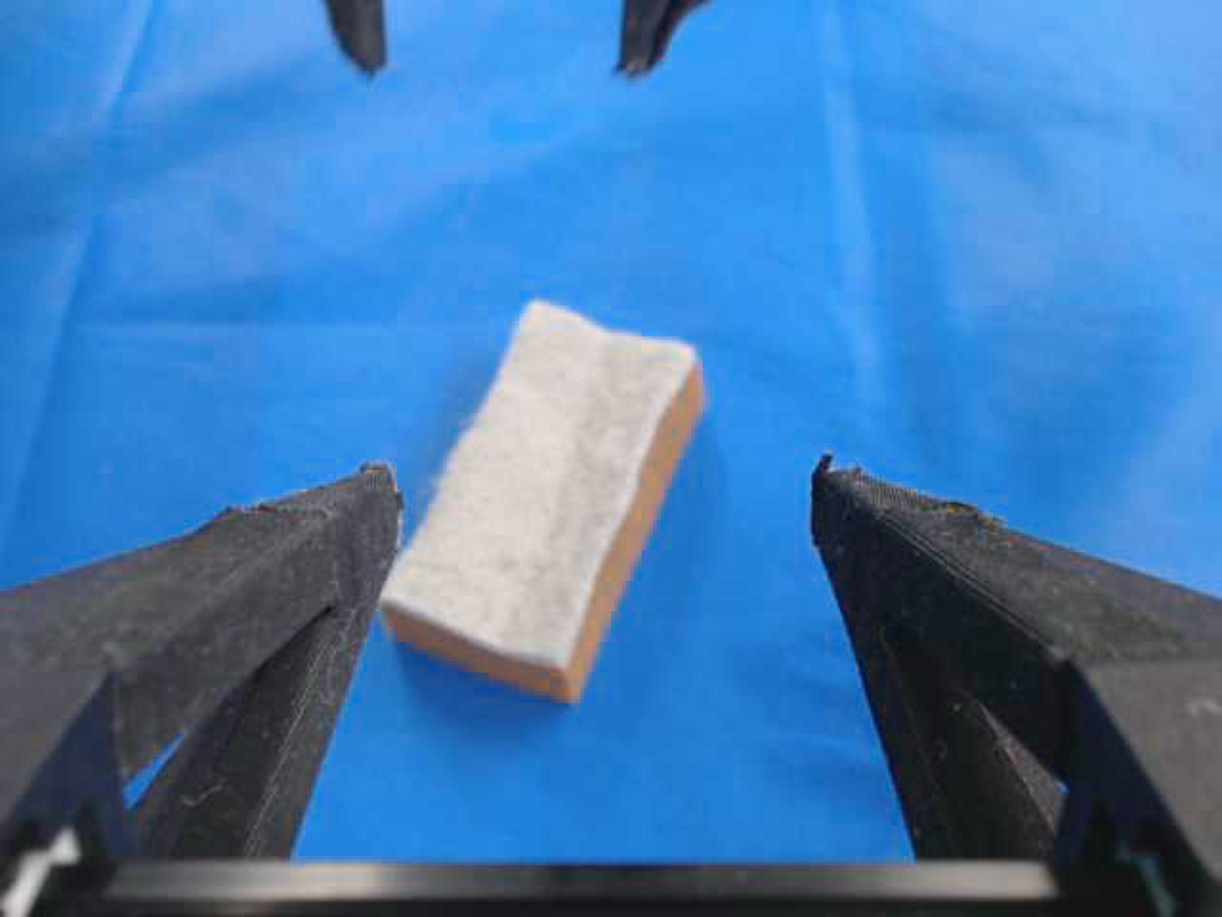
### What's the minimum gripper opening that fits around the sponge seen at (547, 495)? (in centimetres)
The sponge seen at (547, 495): about 6.2 centimetres.

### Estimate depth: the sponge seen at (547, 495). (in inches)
Estimated at 13.2 inches.

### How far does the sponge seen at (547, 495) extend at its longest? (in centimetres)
It measures roughly 10.8 centimetres.

